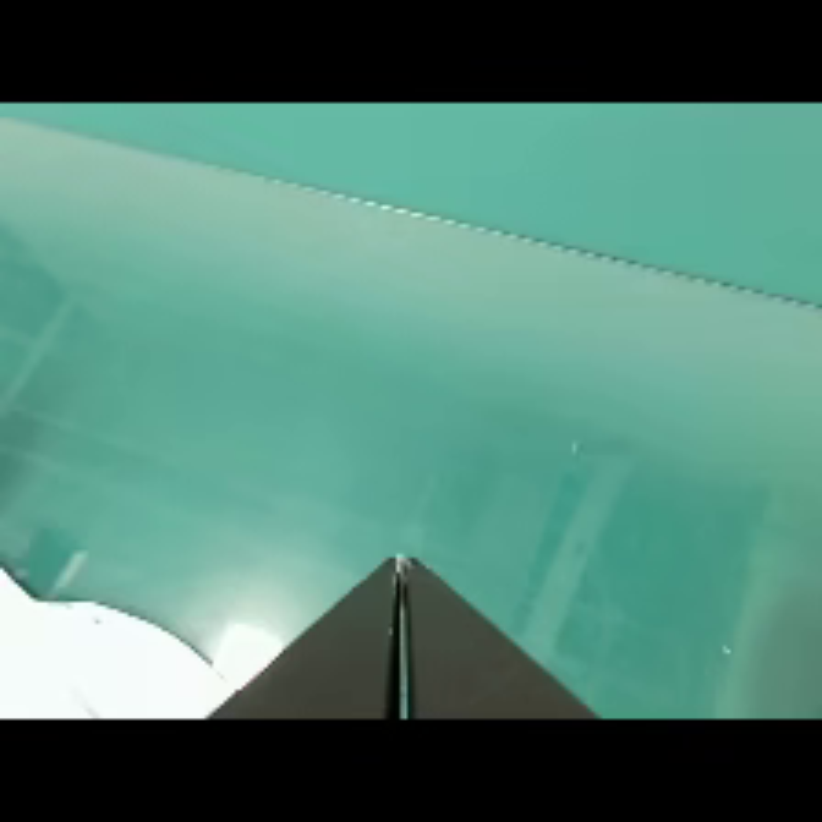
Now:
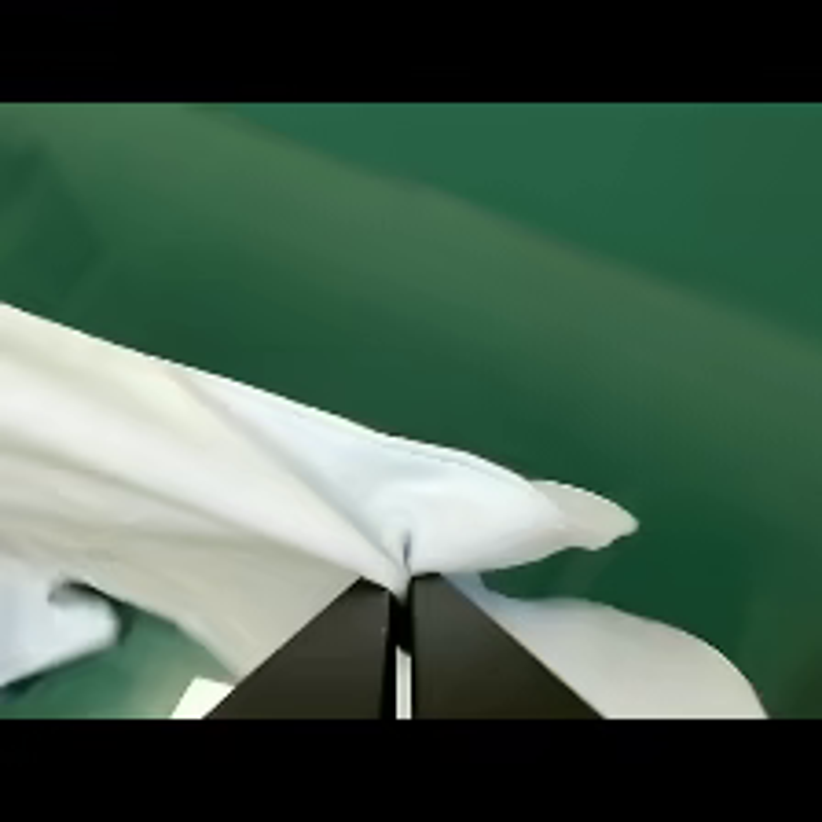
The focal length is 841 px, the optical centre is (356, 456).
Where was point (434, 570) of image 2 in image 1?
moved
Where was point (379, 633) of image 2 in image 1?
on the gripper
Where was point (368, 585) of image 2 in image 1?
on the gripper
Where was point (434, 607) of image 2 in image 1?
on the gripper
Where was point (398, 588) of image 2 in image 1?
moved
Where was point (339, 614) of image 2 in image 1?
on the gripper
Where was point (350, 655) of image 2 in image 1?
on the gripper
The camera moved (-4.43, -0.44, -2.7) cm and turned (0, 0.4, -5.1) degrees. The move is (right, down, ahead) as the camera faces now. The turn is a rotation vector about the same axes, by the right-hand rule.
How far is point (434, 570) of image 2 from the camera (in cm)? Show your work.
Match in image 1: it moved, so can't triangulate
Estimated depth: about 15.8 cm
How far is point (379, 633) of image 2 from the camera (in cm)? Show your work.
Match in image 1: it moves with the camera, so can't triangulate
Estimated depth: about 13.1 cm
